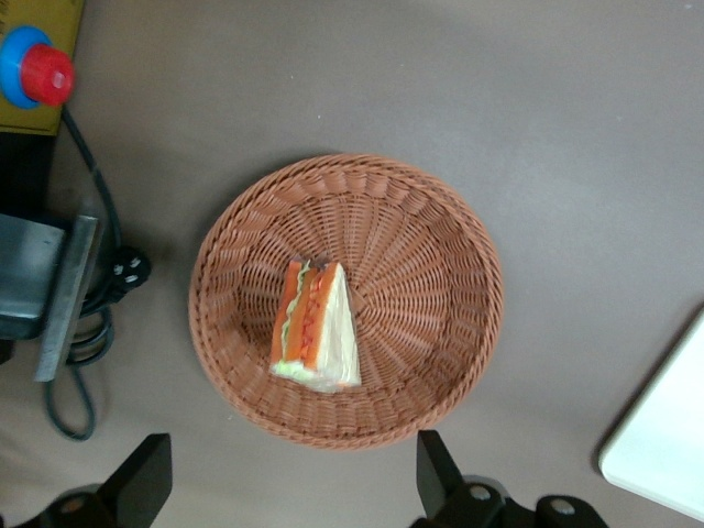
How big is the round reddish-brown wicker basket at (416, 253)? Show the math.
Real span ≈ 28.6 cm
Opposite edges: (189, 301), (501, 301)
Span in the image = 501 − 189 = 312 px
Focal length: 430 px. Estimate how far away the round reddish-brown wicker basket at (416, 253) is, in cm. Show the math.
Depth = focal length × real span / span in the image = 430 × 28.6 / 312 = 39.4 cm
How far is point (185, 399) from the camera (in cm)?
46.4
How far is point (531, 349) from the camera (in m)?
0.482
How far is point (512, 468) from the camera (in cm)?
52.4
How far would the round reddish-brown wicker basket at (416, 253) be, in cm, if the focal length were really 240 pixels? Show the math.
Depth = focal length × real span / span in the image = 240 × 28.6 / 312 = 22.0 cm
